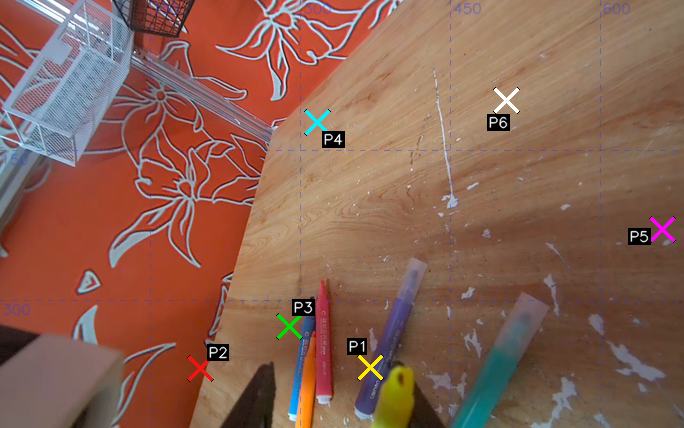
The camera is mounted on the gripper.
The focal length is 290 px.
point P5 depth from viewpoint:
6.0 inches
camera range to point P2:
24.5 inches
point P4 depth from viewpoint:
22.7 inches
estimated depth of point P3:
15.6 inches
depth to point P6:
9.8 inches
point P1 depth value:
9.8 inches
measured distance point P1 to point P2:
21.4 inches
